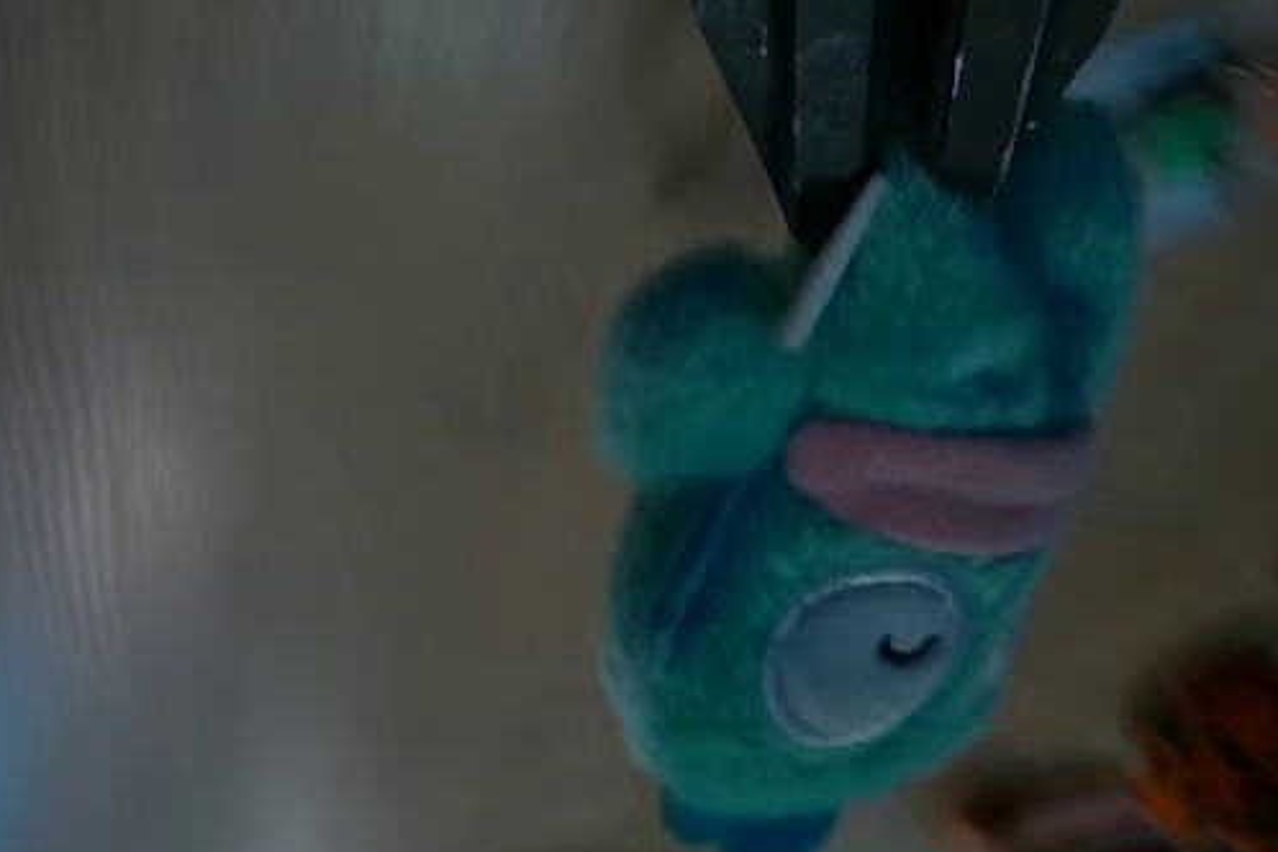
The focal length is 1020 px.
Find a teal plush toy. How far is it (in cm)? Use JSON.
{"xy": [858, 481], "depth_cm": 10.5}
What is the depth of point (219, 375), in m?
0.224
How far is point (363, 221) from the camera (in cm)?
19.7
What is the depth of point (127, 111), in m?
0.169
